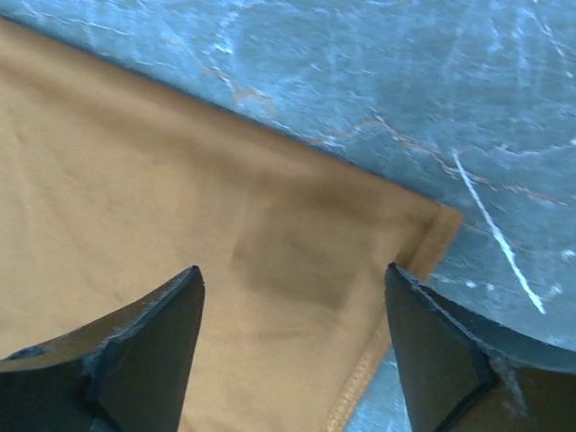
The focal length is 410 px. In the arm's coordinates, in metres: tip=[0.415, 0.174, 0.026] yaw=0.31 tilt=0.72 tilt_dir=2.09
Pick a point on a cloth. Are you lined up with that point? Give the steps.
Cloth: pixel (85, 184)
Going straight down, the gripper lands at: (301, 263)
Gap right in the picture ~ -0.095 m
Gap up in the picture ~ 0.031 m
Picture right, in the arm's axes = (cos(yaw), sin(yaw)) = (cos(0.31), sin(0.31)) = (0.952, 0.305)
Picture up, in the arm's axes = (-sin(yaw), cos(yaw)) = (-0.305, 0.952)
Move = gap right * picture right + gap up * picture up = -0.095 * (0.952, 0.305) + 0.031 * (-0.305, 0.952) = (-0.100, 0.001) m
Target = tip + move = (0.415, 0.174) + (-0.100, 0.001) = (0.315, 0.175) m
Length of the move = sqrt((-0.100)**2 + 0.001**2) = 0.100 m
Lined up (within 0.02 m)? 0.100 >= 0.02, so no
